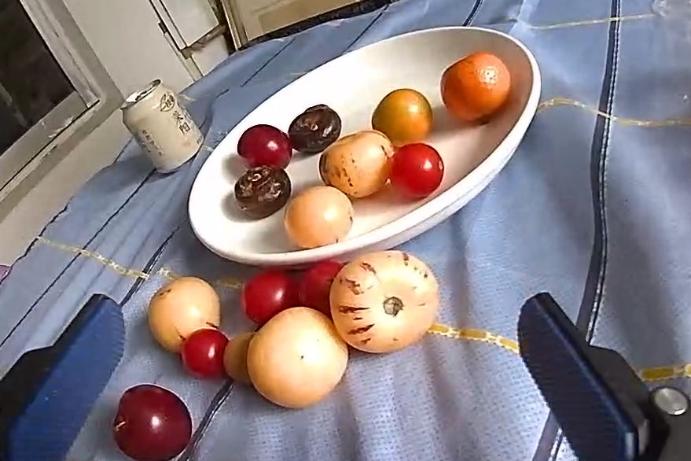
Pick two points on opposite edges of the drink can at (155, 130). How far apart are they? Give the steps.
Real span: about 6.3 cm
Opposite edges: (137, 143), (186, 110)
Span in the image = sqrt((186 - 137)^2 + (143 - 110)^2) = 59 px
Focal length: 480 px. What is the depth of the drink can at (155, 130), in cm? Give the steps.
Depth = focal length * real span / span in the image = 480 * 6.3 / 59 = 51.3 cm
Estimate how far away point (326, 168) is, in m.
0.28
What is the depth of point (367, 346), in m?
0.19
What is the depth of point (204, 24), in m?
1.72
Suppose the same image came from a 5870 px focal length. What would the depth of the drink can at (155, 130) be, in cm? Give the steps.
Depth = focal length * real span / span in the image = 5870 * 6.3 / 59 = 626.8 cm
